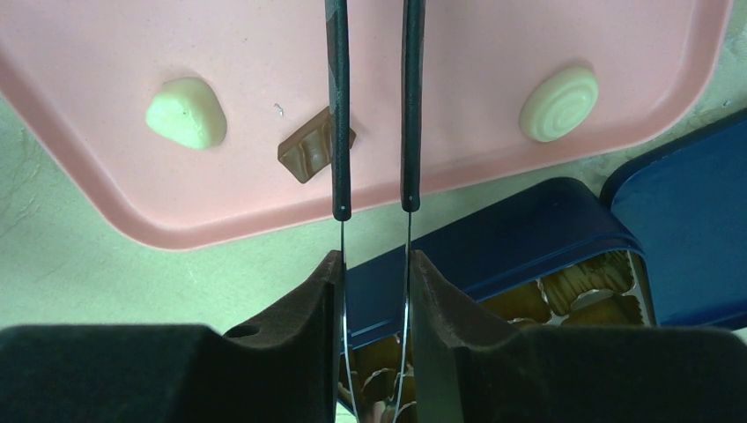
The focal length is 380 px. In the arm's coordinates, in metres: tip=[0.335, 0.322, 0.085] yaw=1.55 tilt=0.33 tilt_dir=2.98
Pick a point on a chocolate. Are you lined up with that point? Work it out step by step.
Chocolate: at (304, 150)
Going straight down, the gripper lands at: (371, 179)
Error right in the picture ≈ -0.031 m
Error up in the picture ≈ 0.023 m
Picture right, in the arm's axes = (cos(yaw), sin(yaw)) = (cos(1.55), sin(1.55)) = (0.021, 1.000)
Picture up, in the arm's axes = (-sin(yaw), cos(yaw)) = (-1.000, 0.021)
Move = error right · picture right + error up · picture up = -0.031 · (0.021, 1.000) + 0.023 · (-1.000, 0.021) = (-0.024, -0.031) m
New position = tip + move = (0.335, 0.322) + (-0.024, -0.031) = (0.311, 0.291) m
Distance to move = √((-0.024)² + (-0.031)²) = 0.039 m
Lined up (within 0.02 m)? 0.039 ≥ 0.02, so no
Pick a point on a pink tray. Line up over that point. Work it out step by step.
Pink tray: at (92, 52)
Going straight down, the gripper lands at: (371, 179)
Error right in the picture ≈ -0.120 m
Error up in the picture ≈ 0.066 m
Picture right, in the arm's axes = (cos(yaw), sin(yaw)) = (cos(1.55), sin(1.55)) = (0.021, 1.000)
Picture up, in the arm's axes = (-sin(yaw), cos(yaw)) = (-1.000, 0.021)
Move = error right · picture right + error up · picture up = -0.120 · (0.021, 1.000) + 0.066 · (-1.000, 0.021) = (-0.069, -0.119) m
New position = tip + move = (0.335, 0.322) + (-0.069, -0.119) = (0.266, 0.203) m
Distance to move = √((-0.069)² + (-0.119)²) = 0.138 m
Lined up before moving (within 0.02 m)? 0.138 ≥ 0.02, so no
